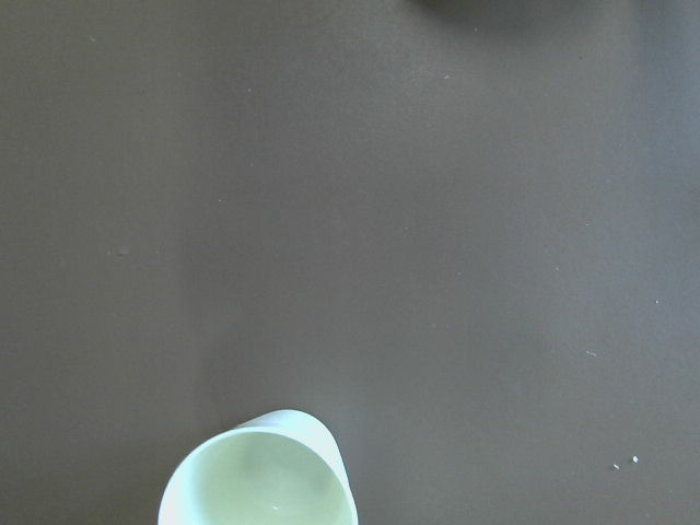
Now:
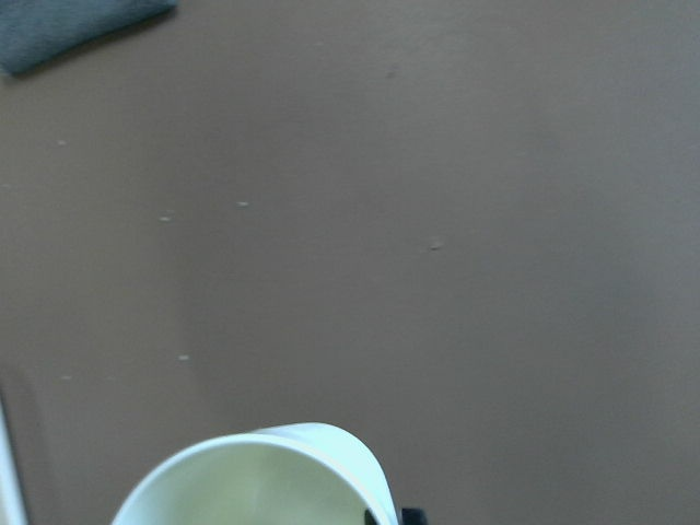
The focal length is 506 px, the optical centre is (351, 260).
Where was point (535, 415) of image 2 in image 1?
[62, 425]
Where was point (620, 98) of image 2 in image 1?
[240, 194]
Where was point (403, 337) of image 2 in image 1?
out of view
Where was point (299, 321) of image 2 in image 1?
out of view
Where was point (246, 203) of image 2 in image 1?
out of view
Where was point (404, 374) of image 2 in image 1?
out of view
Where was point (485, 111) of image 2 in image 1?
[133, 158]
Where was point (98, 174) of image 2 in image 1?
out of view
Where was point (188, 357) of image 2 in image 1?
out of view
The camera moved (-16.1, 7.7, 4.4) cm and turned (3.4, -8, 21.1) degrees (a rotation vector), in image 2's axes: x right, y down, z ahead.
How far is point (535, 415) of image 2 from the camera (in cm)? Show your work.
In image 1: (62, 425)
Lens distortion: small
Without the rotation = (62, 425) rotated by (-3.4, 8, -21.1) degrees = (221, 526)
Disparity in x = 221 - 535 = -314 px
Pixels from centre = 221 - 351 = -130 px
Depth = (focal length · move right - pixels from centre · move ahead) / disparity = (506 · (-16.1) - (-130) · 4.4) / (-314) = (-8146.6 - (-572)) / (-314) = -7574.6 / (-314) = 24.1 cm
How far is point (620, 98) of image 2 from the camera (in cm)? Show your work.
In image 1: (240, 194)
Lens distortion: small
Without the rotation = (240, 194) rotated by (-3.4, 8, -21.1) degrees = (301, 255)
Disparity in x = 301 - 620 = -319 px
Pixels from centre = 301 - 351 = -50 px
Depth = (focal length · move right - pixels from centre · move ahead) / disparity = (506 · (-16.1) - (-50) · 4.4) / (-319) = (-8146.6 - (-220)) / (-319) = -7926.6 / (-319) = 24.8 cm
